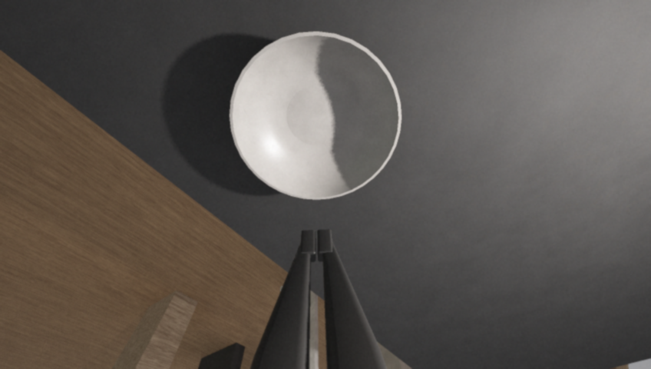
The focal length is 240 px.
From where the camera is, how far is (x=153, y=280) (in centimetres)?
182.0

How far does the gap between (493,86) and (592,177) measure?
25.3 centimetres

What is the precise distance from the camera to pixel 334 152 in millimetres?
336

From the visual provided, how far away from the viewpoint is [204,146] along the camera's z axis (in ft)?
1.09

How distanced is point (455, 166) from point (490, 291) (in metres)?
0.36

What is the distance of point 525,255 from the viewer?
479mm

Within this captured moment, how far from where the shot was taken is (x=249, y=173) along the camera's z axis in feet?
1.17

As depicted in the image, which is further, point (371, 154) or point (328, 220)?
point (328, 220)

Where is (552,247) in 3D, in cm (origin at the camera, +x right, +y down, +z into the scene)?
(43.9, 12.3, 46.9)

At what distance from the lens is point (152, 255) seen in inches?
66.13

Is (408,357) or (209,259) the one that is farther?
(209,259)

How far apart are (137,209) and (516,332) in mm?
1849

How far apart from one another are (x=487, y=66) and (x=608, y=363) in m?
1.12

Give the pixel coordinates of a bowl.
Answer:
(315, 115)

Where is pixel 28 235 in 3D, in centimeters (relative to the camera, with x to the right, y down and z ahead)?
(-189.4, 32.5, 154.4)

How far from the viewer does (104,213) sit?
4.824 ft

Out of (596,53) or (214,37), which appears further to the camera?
(596,53)

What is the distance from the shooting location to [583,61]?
29.1 centimetres
